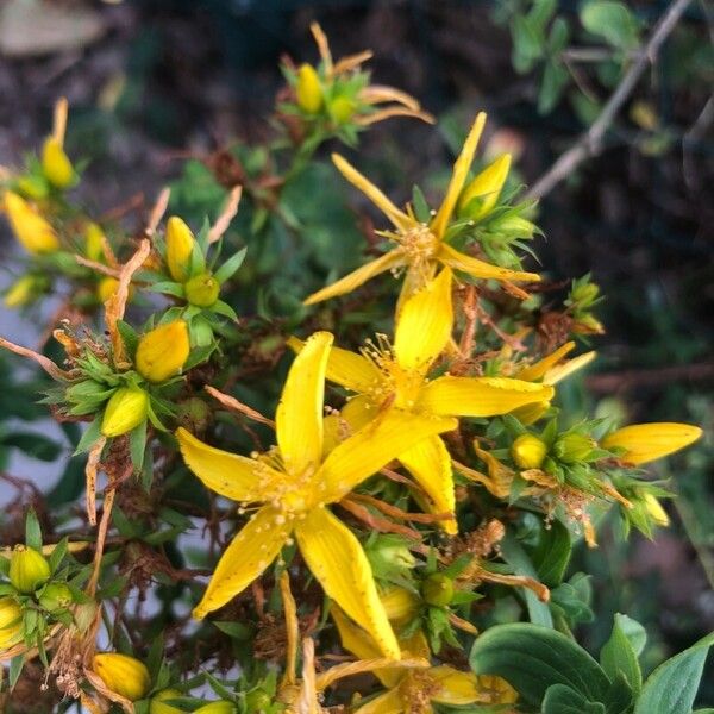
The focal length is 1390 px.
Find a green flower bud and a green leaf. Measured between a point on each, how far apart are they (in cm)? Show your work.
Green flower bud: pixel (123, 675), depth ≈ 12.4 cm
Green leaf: pixel (538, 662), depth ≈ 12.4 cm
Offset across the image ≈ 3.7 cm
Depth offset = 12.4 - 12.4 = 0.0 cm
Straight-line distance = sqrt(offset across the image^2 + depth offset^2) = sqrt(3.7^2 + 0.0^2) = 3.7 cm
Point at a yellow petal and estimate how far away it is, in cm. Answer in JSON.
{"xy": [345, 574], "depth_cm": 11.9}
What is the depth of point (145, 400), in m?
0.121
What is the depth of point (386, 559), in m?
0.119
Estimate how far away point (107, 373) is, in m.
0.121
